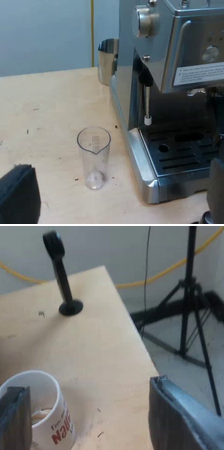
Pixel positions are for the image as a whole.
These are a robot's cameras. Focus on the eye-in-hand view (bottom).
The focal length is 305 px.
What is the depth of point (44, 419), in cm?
33.1
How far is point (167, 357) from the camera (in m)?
1.419
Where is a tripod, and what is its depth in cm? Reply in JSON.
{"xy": [190, 305], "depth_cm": 120.5}
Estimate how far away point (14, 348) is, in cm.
55.3
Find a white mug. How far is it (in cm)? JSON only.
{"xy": [49, 416], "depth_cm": 33.3}
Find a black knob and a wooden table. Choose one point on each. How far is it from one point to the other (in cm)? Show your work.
Black knob: at (61, 275), depth: about 54.1 cm
Wooden table: at (93, 345), depth: about 52.4 cm
Gap in the image plane: about 13.5 cm
Depth gap = 54.1 - 52.4 = 1.7 cm
Distance = sqrt(gap in the image plane^2 + depth gap^2) = sqrt(13.5^2 + 1.7^2) = 13.6 cm
